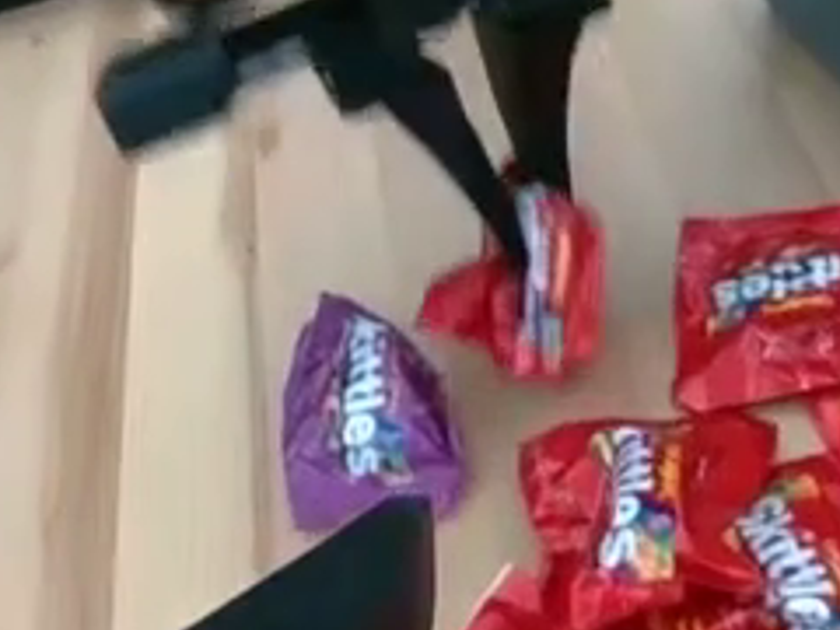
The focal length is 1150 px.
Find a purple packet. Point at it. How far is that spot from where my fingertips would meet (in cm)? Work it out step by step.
Where the fingertips would meet: pixel (682, 535), depth ~ 10.9 cm
Purple packet: pixel (372, 442), depth ~ 32.0 cm
Forward = object depth - fingertip depth = 32.0 - 10.9 = 21.1 cm
Right of the fingertips ~ -6.6 cm
Down from the fingertips ~ 1.0 cm
Straight-line distance = sqrt(forward**2 + right**2 + down**2) = sqrt(21.1**2 + (-6.6)**2 + 1.0**2) = 22.1 cm
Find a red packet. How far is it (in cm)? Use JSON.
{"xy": [810, 292], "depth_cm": 31.6}
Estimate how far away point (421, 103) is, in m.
0.297
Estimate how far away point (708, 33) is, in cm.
42.2
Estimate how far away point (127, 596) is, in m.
0.318
